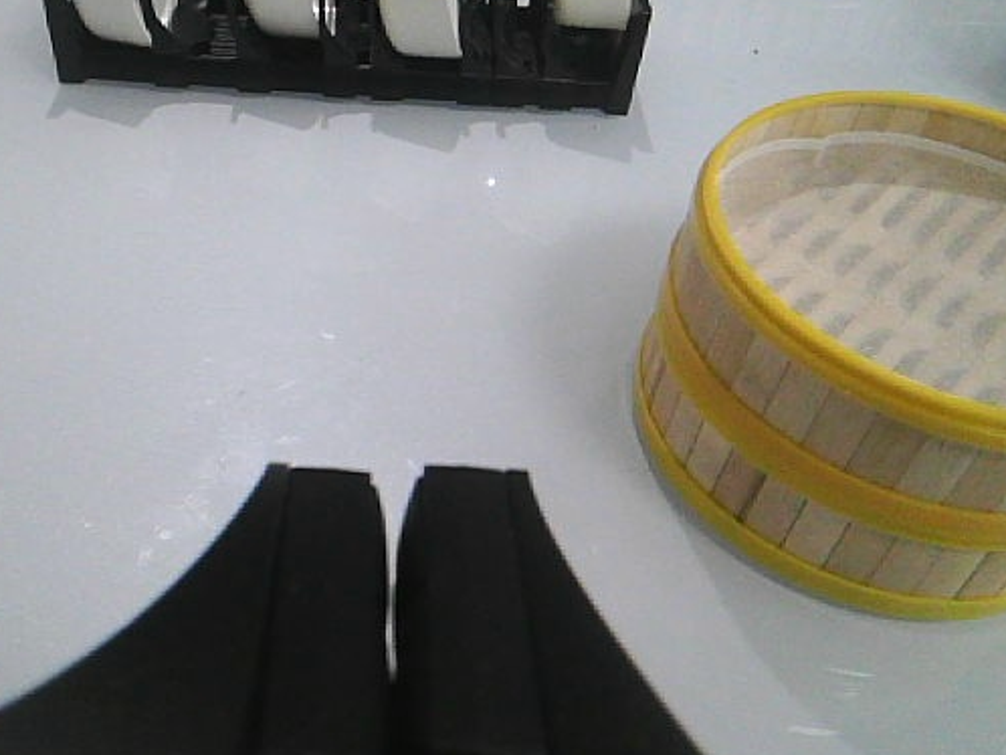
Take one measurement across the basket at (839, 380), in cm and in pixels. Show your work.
Physical span ≈ 23.9 cm
Edge pixels: (836, 93), (836, 600)
Span in pixels = 600 − 93 = 507 px
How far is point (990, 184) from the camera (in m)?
0.494
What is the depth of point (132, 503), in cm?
45.2
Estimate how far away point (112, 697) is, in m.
0.072
